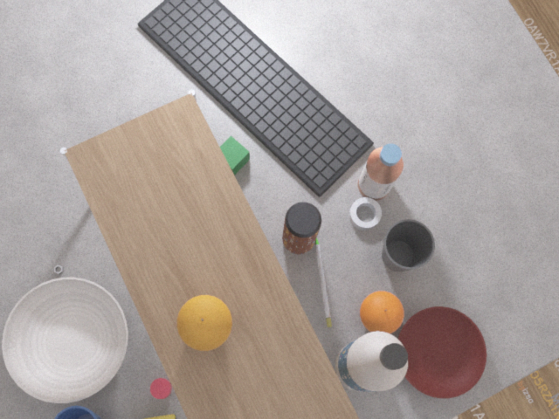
Given the bowl at (x=443, y=352) and pixel (x=225, y=275), return the one closer to the camera.
Pixel (x=225, y=275).
Given the cup at (x=407, y=245) and pixel (x=138, y=233), return the one closer to the camera.
Pixel (x=138, y=233).
Report the depth value at the cube at (x=235, y=154).
1.16 metres.
What's the camera's distance to the bottle at (x=381, y=172)?
1.07 metres.
how far apart the bowl at (x=443, y=352) and the cup at (x=407, y=245)
0.18 metres.
depth of pixel (x=79, y=395)
1.06 metres.
Where along the depth axis is pixel (x=329, y=103), counting from the camera?
1.21 metres.
What's the distance to pixel (x=36, y=386) from the camera position?
1.07 metres.
